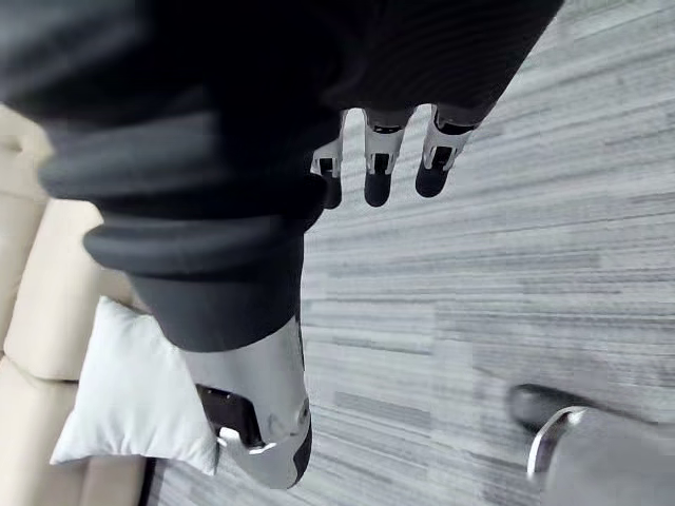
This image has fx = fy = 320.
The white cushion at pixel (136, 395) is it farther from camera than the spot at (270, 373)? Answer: Yep
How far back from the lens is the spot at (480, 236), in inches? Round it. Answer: 23 inches
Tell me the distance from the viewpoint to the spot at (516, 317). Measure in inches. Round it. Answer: 21 inches
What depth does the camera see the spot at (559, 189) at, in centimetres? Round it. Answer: 54 centimetres
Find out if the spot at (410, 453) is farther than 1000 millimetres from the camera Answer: Nope
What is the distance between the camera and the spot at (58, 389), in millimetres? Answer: 796 millimetres
